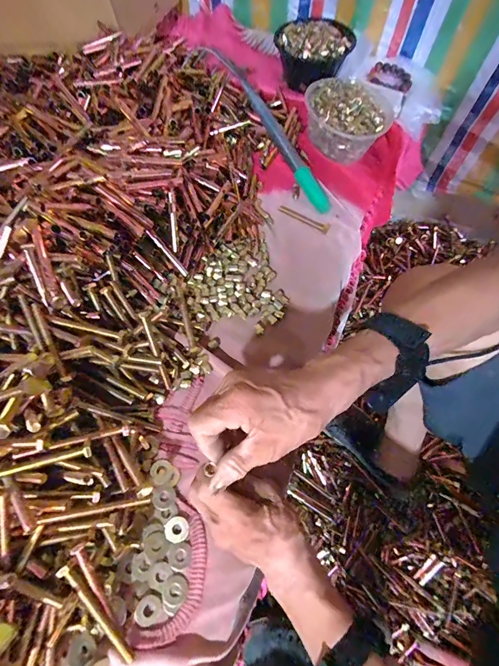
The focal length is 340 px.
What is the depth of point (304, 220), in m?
0.590
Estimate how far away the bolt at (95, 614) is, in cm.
30.6
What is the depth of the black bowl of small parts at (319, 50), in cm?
71.2
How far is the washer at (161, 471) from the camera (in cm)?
39.3
